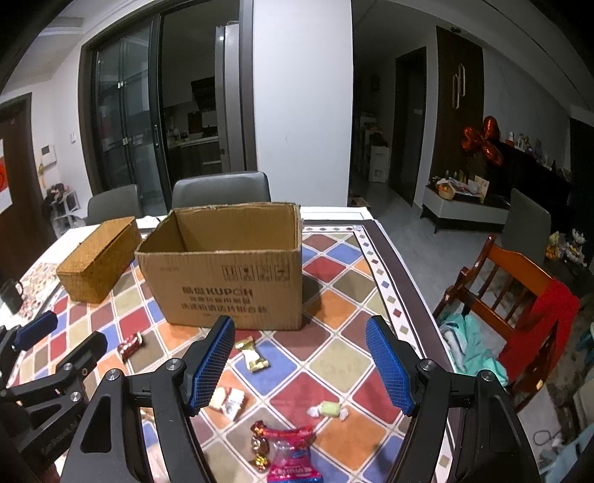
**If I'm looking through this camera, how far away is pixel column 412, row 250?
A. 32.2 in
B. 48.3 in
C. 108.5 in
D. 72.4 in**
D.

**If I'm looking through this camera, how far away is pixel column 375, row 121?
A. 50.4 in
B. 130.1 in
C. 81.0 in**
B.

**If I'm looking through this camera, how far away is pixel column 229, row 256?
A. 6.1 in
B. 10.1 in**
B.

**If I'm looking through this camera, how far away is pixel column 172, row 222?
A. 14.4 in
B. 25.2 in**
A.

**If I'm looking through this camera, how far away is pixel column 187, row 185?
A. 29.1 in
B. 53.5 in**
A.

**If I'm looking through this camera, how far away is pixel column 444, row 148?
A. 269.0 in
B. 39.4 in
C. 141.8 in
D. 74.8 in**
D.

